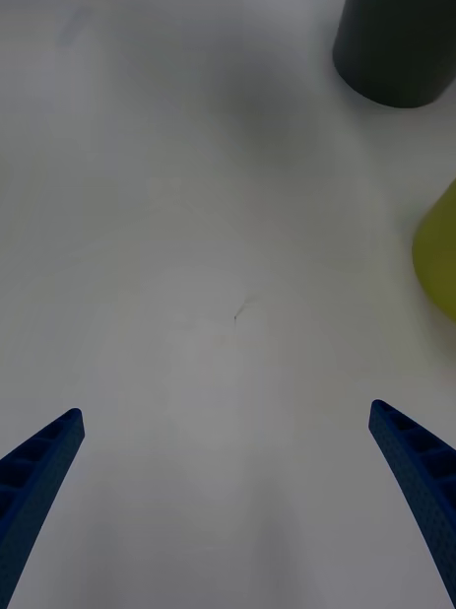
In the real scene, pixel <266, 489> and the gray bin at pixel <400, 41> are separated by 47.9 cm, point to point.
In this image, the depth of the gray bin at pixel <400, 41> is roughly 42.4 cm.
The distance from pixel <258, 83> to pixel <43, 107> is 25.3 cm.
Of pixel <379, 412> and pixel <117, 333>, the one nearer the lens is pixel <379, 412>.
